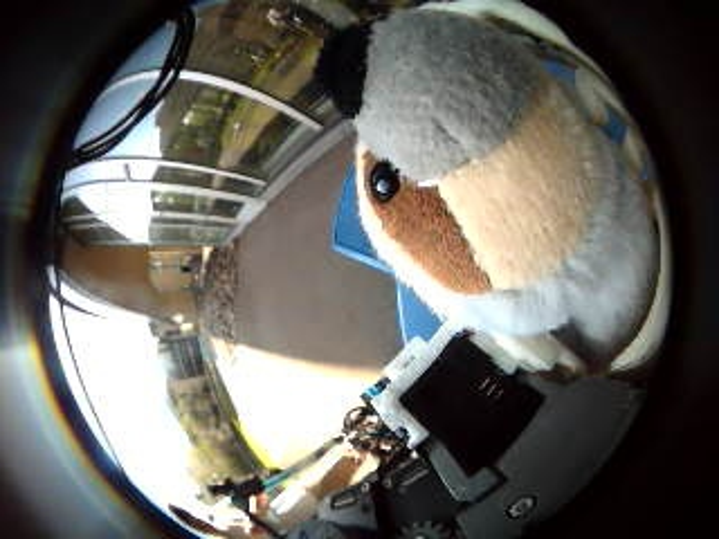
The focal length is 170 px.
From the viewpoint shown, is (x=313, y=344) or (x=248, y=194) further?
(x=248, y=194)

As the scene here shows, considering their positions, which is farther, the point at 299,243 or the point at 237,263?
the point at 237,263

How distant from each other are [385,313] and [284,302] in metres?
1.400

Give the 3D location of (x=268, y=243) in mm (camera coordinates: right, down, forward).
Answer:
(-1315, -321, 2307)

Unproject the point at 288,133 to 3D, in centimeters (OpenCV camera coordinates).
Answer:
(-70.9, -133.9, 137.8)

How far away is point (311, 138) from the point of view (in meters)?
1.362

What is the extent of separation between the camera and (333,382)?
1508 mm

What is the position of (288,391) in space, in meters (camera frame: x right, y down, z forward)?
(-1.041, 1.880, 2.061)

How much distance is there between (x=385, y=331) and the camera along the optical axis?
119.7 cm

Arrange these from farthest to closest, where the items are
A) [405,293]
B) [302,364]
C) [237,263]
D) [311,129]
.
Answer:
[237,263] > [302,364] > [311,129] > [405,293]

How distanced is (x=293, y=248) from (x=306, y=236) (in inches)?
10.96

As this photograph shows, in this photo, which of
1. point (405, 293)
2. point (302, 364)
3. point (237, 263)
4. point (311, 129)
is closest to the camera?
point (405, 293)

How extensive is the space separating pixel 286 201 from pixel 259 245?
0.973m

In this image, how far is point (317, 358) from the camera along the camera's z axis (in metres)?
1.645

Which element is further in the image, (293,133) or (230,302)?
(230,302)

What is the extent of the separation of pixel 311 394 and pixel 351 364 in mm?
935

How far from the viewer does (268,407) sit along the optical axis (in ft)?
8.581

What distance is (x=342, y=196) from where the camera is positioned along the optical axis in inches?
33.08

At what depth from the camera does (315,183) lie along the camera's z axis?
168.2 centimetres

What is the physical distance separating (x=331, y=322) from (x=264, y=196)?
6.403 feet

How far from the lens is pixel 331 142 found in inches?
56.68

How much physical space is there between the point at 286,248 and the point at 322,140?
4.192 ft

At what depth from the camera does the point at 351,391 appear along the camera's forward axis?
53.91 inches
